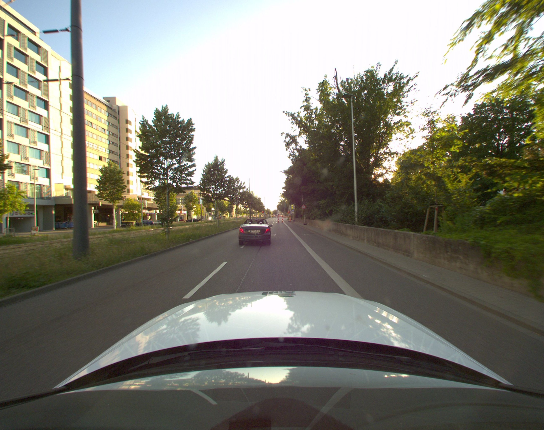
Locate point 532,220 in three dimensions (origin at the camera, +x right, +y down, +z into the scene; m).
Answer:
(6.46, 0.18, 5.13)

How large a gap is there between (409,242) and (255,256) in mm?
5200

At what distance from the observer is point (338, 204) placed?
17198mm

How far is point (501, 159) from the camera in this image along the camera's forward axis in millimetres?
5786

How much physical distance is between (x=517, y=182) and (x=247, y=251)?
27.4 feet

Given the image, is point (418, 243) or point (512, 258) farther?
point (418, 243)

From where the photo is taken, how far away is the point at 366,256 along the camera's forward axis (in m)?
7.42

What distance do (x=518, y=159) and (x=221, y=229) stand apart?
17489 millimetres

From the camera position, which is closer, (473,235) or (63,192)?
(473,235)

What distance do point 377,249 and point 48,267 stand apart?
10.1m

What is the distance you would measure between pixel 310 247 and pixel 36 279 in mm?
8606

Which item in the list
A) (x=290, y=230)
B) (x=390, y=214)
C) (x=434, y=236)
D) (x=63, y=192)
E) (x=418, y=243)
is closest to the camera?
(x=434, y=236)

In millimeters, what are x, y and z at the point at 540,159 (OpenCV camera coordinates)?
(6568, -1333, 5051)

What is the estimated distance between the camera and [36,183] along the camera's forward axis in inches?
1268

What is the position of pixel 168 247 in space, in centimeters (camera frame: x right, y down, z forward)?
(-490, 150, 933)

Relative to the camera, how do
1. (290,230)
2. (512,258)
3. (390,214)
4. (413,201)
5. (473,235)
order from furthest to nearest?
(290,230) > (390,214) > (413,201) > (473,235) > (512,258)

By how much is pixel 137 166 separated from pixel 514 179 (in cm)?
1472

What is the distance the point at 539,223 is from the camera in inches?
190

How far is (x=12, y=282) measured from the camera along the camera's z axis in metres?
4.23

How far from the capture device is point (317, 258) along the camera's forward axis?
283 inches

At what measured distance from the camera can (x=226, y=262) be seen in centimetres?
669

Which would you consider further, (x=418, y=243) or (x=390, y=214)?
(x=390, y=214)

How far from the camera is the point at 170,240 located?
997 cm
